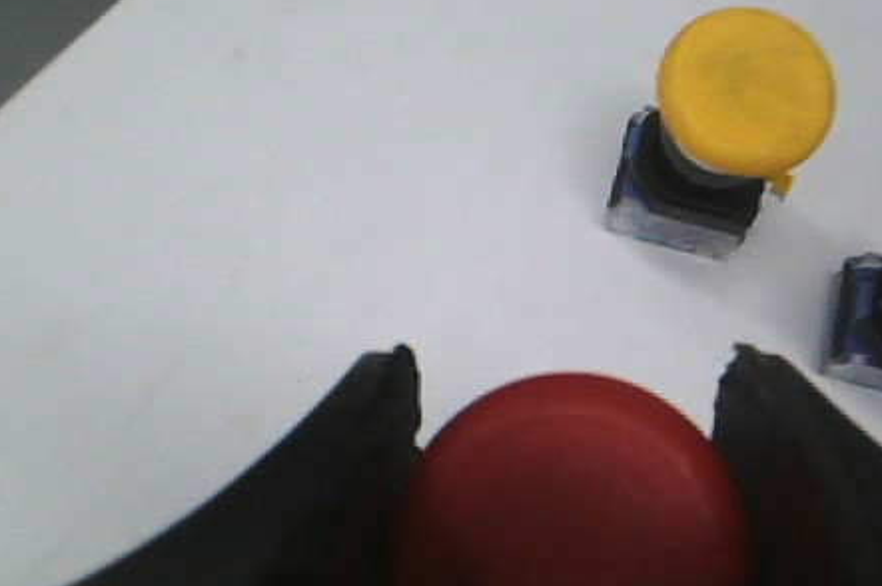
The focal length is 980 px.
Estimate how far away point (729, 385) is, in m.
0.12
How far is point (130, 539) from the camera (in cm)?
23.4
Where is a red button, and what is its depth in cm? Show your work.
Location: (575, 567)
Edges: (398, 546), (747, 546)
Size in the image = 747 - 398 = 349 px
Physical size ~ 3.7 cm
Depth = focal length * physical size / size in the image = 980 * 3.7 / 349 = 10.4 cm
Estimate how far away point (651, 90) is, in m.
0.29
